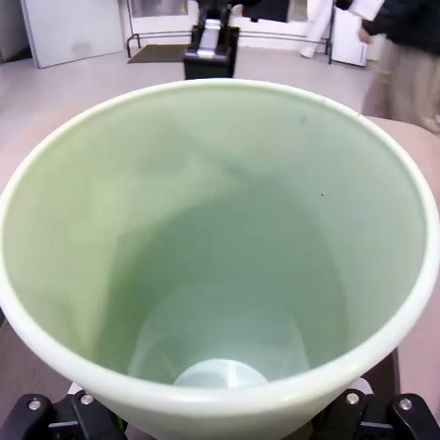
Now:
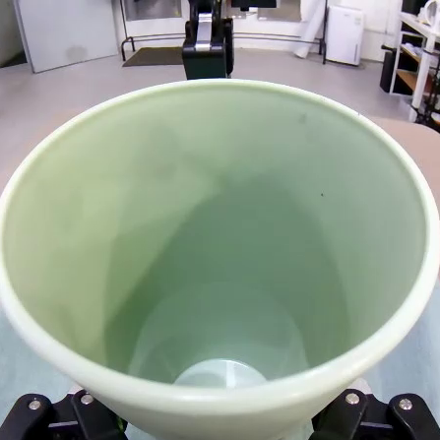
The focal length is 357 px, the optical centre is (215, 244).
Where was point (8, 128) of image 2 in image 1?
[12, 123]
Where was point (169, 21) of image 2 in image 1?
[176, 18]
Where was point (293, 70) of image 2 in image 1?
[298, 69]
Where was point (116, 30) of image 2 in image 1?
[122, 26]
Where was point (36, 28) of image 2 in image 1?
[42, 23]
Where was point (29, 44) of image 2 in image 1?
[34, 40]
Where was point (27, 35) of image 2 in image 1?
[32, 31]
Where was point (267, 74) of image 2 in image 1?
[272, 73]
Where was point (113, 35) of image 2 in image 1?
[119, 32]
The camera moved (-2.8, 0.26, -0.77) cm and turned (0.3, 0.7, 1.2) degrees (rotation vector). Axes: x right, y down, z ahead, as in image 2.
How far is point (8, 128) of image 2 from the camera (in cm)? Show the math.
Same point in image 1: (12, 123)
Lens distortion: too large to triangulate
Estimated depth: about 244.5 cm
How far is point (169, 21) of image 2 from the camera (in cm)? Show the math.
Same point in image 1: (176, 18)
Lens distortion: too large to triangulate
Estimated depth: about 318.2 cm
